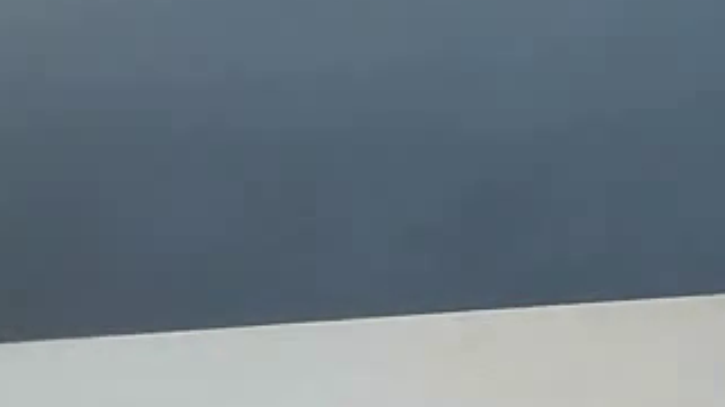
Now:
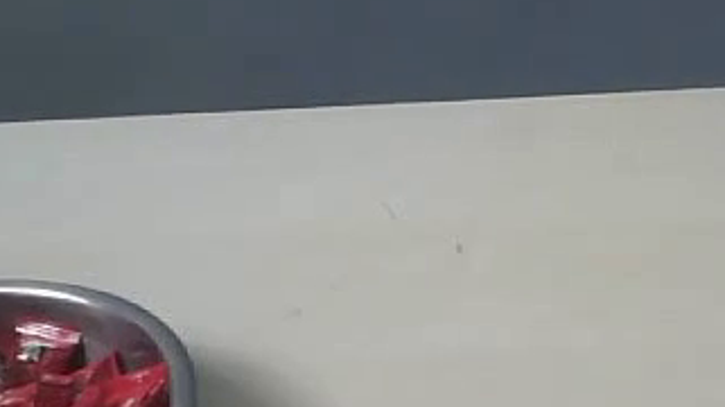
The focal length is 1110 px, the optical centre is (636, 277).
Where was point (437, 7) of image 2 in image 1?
[389, 220]
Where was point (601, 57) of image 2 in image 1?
[549, 263]
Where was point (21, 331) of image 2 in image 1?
out of view
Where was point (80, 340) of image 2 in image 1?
out of view
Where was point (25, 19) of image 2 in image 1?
out of view
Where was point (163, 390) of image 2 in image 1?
out of view
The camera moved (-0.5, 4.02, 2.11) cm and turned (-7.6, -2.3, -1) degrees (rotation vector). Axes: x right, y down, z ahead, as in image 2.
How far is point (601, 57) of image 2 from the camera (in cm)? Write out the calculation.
In image 1: (549, 263)
Lens distortion: small
Without the rotation = (549, 263) rotated by (7.6, 2.3, 1) degrees = (595, 114)
Shift in y = 114 - 57 = 57 px
Pixels from centre = 114 - 277 = -163 px
Depth = (focal length × move down - pixels from centre × move ahead) / shift = (1110 × 4.02 - (-163) × 2.11) / 57 = (4462.2 - (-343.93)) / 57 = 4806.13 / 57 = 84.3 cm
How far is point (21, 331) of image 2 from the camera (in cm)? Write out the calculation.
In image 1: out of view, so can't triangulate
Estimated depth ≈ 44.1 cm
